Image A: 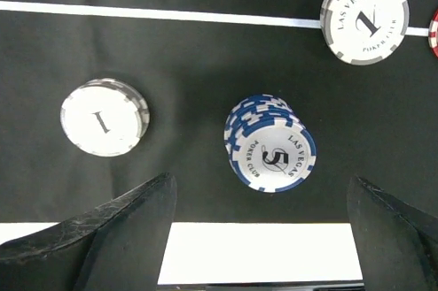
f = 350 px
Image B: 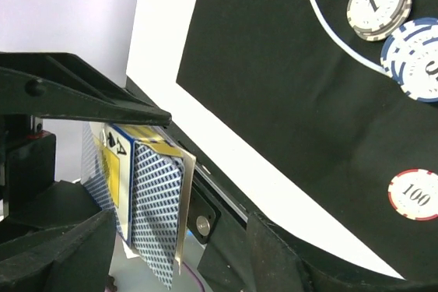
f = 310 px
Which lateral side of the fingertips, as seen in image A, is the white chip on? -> Left
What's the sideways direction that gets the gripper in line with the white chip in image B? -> Right
